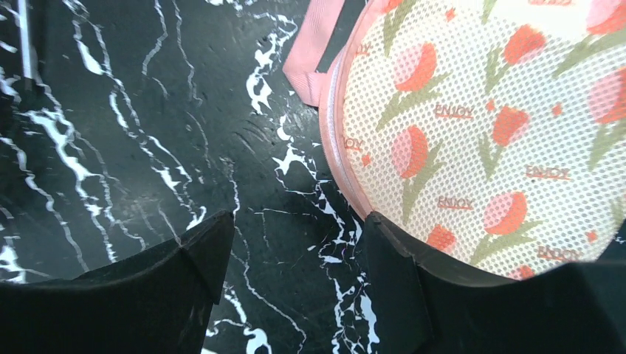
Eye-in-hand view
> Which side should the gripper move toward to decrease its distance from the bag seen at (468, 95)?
right
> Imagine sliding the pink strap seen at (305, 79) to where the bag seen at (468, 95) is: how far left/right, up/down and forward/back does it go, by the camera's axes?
9.3 centimetres to the right, then 1.9 centimetres down, then 3.3 centimetres back
